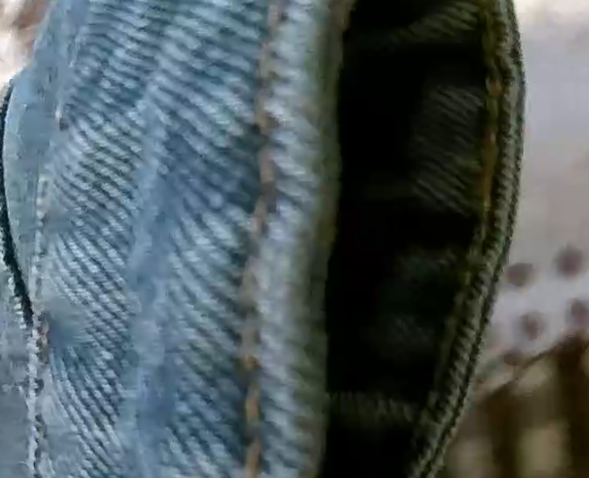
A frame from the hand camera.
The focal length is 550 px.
If I'm looking through this camera, how far away is the point at x=558, y=359 (centimeters)? -> 22.8 centimetres
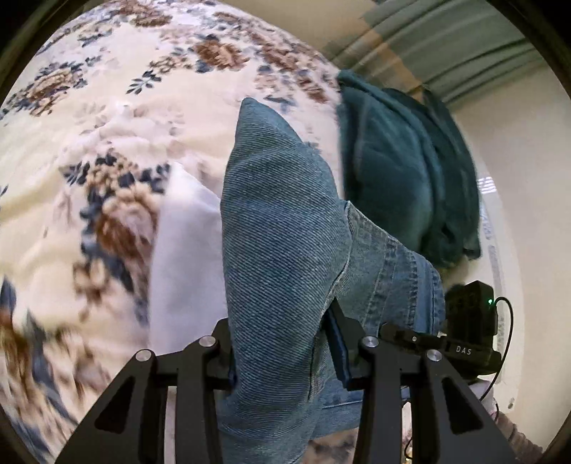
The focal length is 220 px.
If I'm looking through this camera, how far away is the point at x=375, y=61 (centimeters)? -> 80.3 centimetres
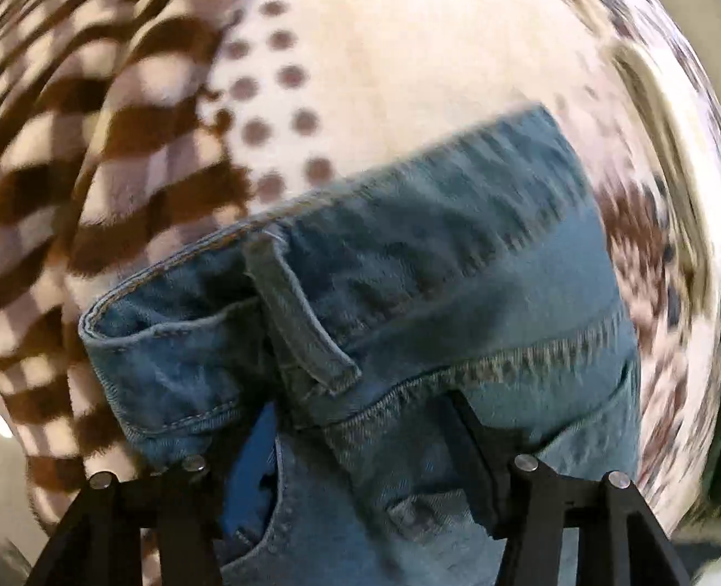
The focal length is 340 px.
If I'm looking through this camera, how far away is the point at x=269, y=131 (centimeters)? -> 12.0 centimetres
